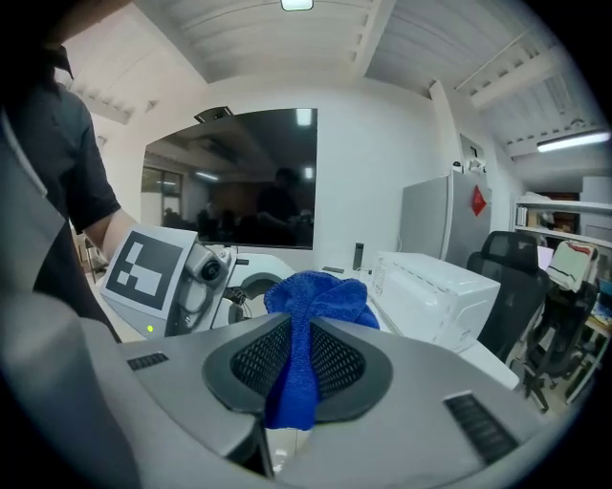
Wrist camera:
Question: Depth estimate for the cloth near 313,305, please. Use m.
Answer: 0.109 m from the camera.

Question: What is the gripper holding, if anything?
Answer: It is holding a blue cloth between its jaws.

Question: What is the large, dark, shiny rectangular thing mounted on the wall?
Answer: It is a large flat screen, like a television, that is switched off.

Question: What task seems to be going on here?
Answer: A hand-held gripper seems to be used to handle a blue cloth, perhaps to wipe something near the white box-shaped appliance.

